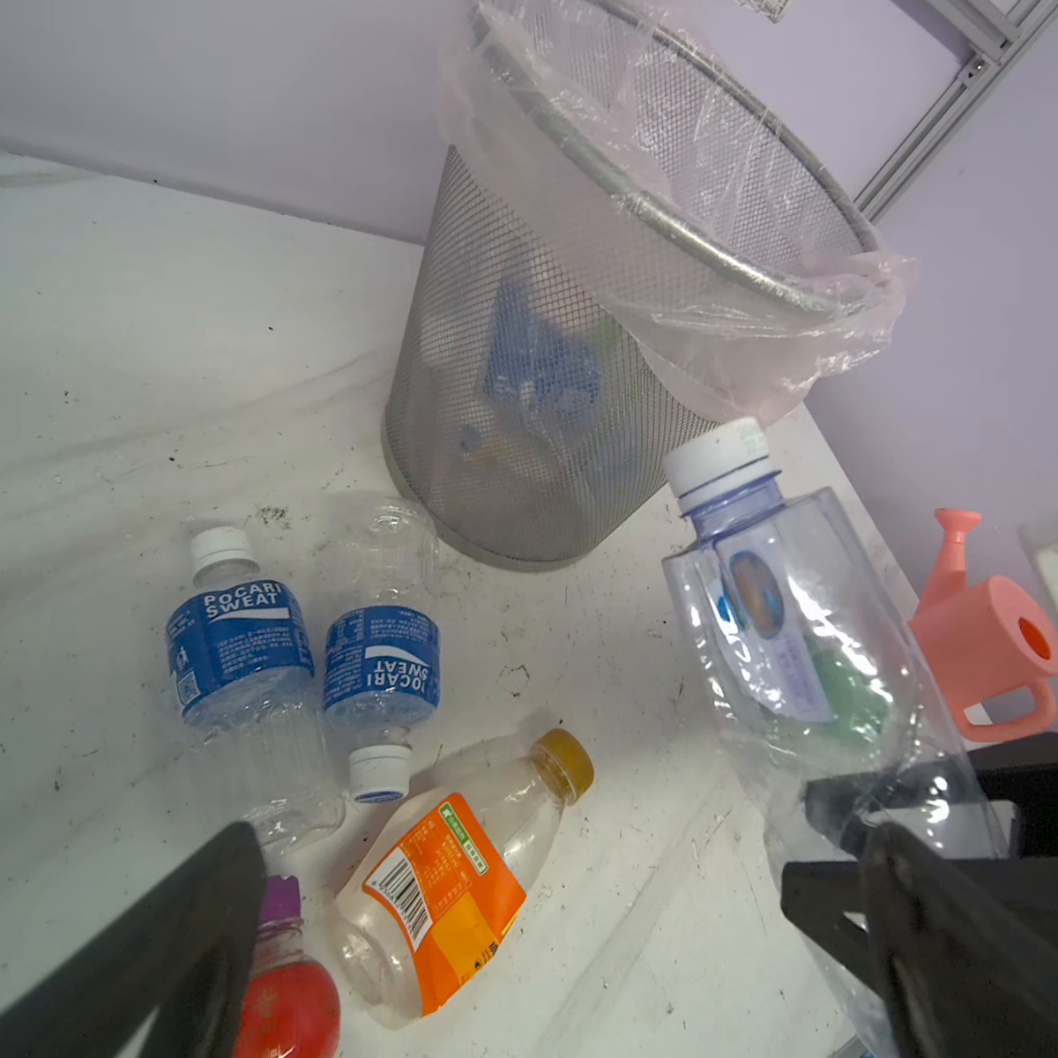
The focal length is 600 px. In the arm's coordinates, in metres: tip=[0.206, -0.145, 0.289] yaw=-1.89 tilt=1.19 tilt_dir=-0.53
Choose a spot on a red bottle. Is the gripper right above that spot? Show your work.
Red bottle: at (288, 1019)
Spot straight below the gripper: (319, 972)
Offset right in the picture ≈ -0.010 m
Offset up in the picture ≈ -0.015 m
Picture right, in the arm's axes = (cos(yaw), sin(yaw)) = (cos(-1.89), sin(-1.89)) = (-0.314, -0.949)
Picture up, in the arm's axes = (-sin(yaw), cos(yaw)) = (0.949, -0.314)
Move = offset right × picture right + offset up × picture up = -0.010 × (-0.314, -0.949) + (-0.015) × (0.949, -0.314) = (-0.011, 0.014) m
New position = tip + move = (0.206, -0.145) + (-0.011, 0.014) = (0.195, -0.131) m
Length of the move = √((-0.011)² + 0.014²) = 0.018 m
Lined up (within 0.02 m)? 0.018 < 0.02, so yes
